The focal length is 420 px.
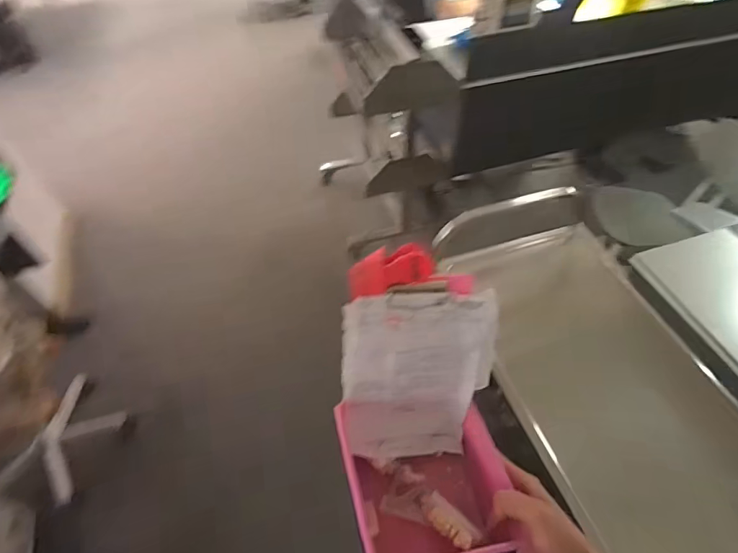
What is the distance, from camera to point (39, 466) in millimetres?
1644

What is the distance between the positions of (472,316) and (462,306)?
20mm

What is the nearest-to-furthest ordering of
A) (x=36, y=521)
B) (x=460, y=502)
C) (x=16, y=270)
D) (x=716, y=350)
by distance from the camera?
(x=460, y=502) → (x=716, y=350) → (x=36, y=521) → (x=16, y=270)

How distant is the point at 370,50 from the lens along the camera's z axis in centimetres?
207.6

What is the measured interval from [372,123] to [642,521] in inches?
83.87

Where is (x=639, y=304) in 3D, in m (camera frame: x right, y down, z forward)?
(0.732, 0.076, 1.111)

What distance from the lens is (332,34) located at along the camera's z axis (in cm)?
212.7

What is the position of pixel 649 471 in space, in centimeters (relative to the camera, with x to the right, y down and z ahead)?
(74.1, 51.4, 106.7)

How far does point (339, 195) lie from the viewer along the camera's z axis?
2595mm

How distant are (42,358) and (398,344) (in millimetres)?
1375

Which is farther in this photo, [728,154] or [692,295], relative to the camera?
[728,154]

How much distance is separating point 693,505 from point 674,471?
7.9cm

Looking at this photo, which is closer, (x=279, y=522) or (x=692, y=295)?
(x=692, y=295)

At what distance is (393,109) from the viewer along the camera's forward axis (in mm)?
1748

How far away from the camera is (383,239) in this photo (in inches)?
81.76

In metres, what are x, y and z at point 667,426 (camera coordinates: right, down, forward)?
(0.766, 0.383, 1.040)

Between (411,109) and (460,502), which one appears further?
(411,109)

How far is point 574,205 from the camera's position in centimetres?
125.9

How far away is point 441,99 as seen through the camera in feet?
5.848

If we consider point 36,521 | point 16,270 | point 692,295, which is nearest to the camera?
point 692,295

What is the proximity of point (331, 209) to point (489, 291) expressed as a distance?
7.406ft

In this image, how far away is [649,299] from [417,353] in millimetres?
935

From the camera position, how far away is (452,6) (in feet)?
7.486
